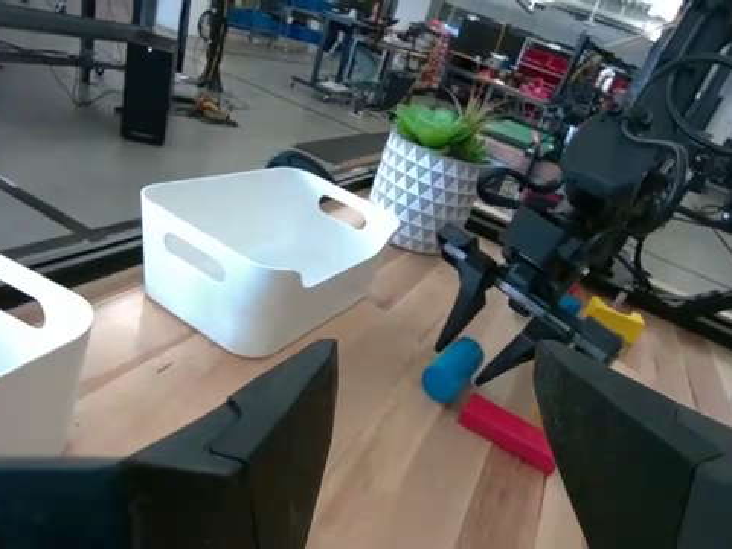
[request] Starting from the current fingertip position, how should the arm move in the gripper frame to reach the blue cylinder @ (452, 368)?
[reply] It needs 0.029 metres right, 0.139 metres down and 0.238 metres forward.
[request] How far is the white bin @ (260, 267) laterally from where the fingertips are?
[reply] 0.100 metres left, more or less.
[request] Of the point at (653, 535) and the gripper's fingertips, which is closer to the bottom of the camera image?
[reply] The point at (653, 535) is nearer the bottom of the camera image than the gripper's fingertips.
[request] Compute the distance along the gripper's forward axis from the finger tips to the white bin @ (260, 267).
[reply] Around 0.202 metres to go.
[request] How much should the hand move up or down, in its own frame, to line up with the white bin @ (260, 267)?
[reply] The up/down offset of the white bin @ (260, 267) from the tool axis, in the gripper's own frame, is 0.045 metres down.
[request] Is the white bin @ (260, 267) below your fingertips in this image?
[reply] No.
